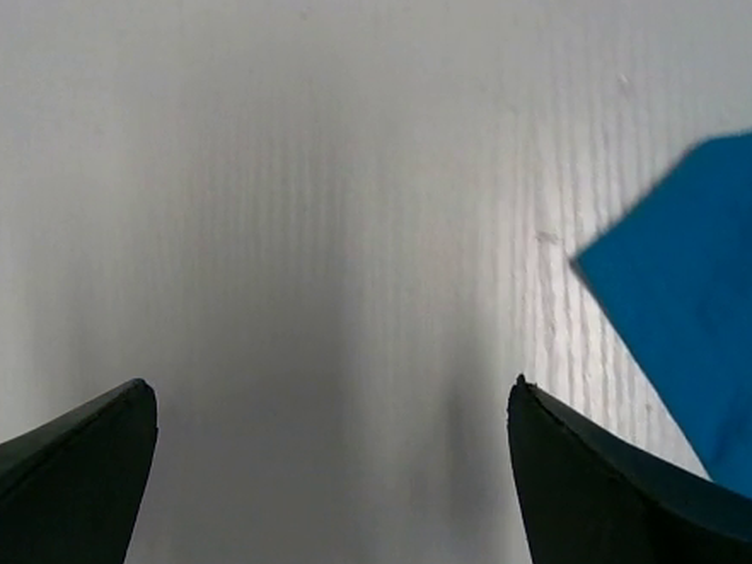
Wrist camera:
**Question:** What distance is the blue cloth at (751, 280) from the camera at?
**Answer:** about 0.185 meters

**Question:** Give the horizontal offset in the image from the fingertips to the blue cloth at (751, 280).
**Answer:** right: 0.116 meters

